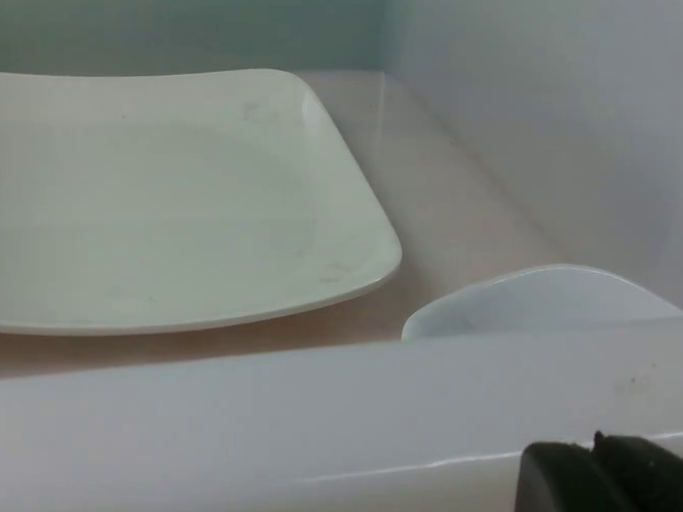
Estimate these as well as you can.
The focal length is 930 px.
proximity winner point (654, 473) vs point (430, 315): point (654, 473)
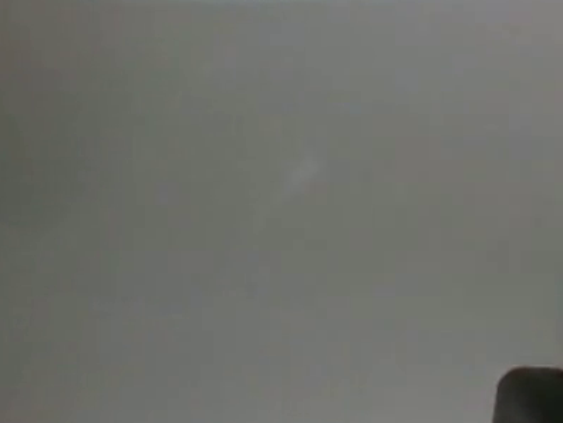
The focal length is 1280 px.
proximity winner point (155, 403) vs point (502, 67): point (502, 67)
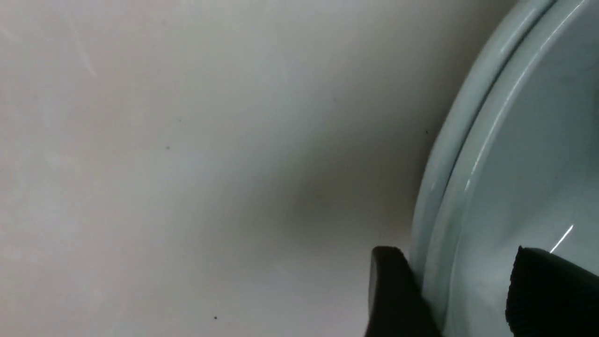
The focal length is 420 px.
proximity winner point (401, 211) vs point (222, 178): point (222, 178)
